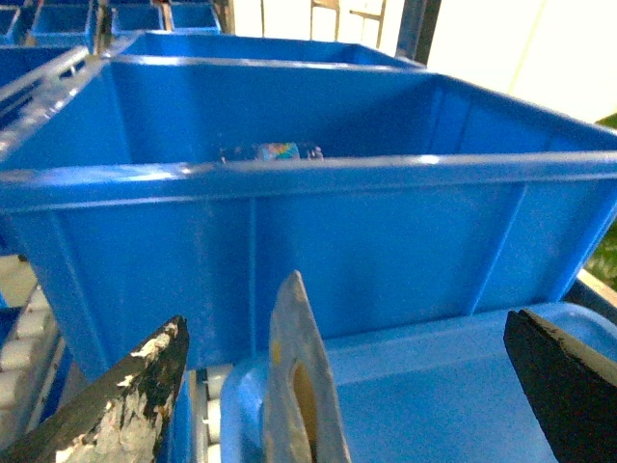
Please tell me the depth of point (115, 52) as seen from the camera.
=> 49.9 centimeters.
Point (565, 205) or point (203, 140), farther from camera?
=> Point (203, 140).
Let me know the depth of point (590, 306).
=> 38.2 centimeters.
Point (414, 355) closer than 80 centimeters to the lens? (yes/no)
=> Yes.
Say which is more distant from the camera: point (326, 152) or point (441, 282).
=> Point (326, 152).
